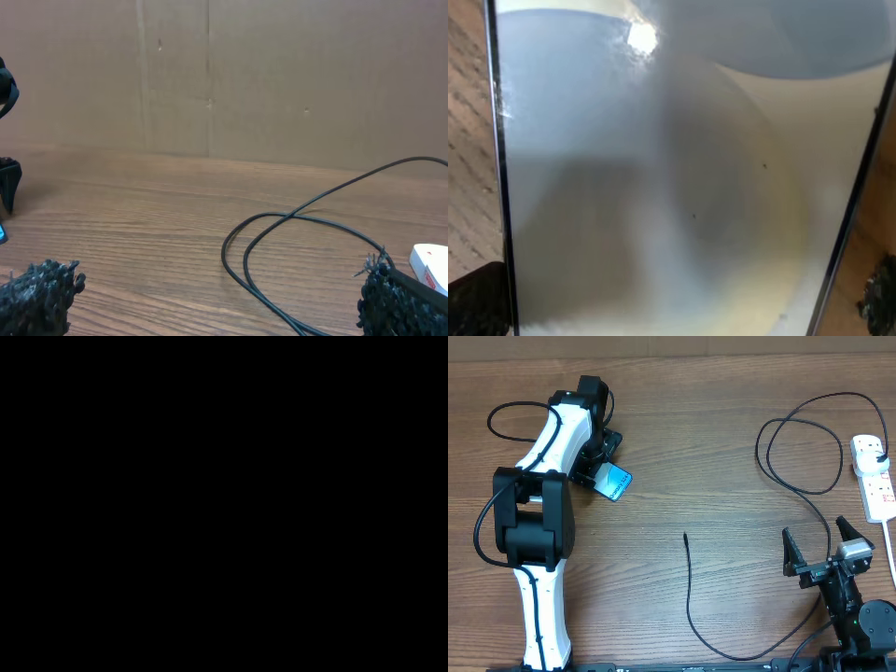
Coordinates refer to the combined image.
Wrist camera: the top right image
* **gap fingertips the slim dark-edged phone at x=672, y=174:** 0.030 m
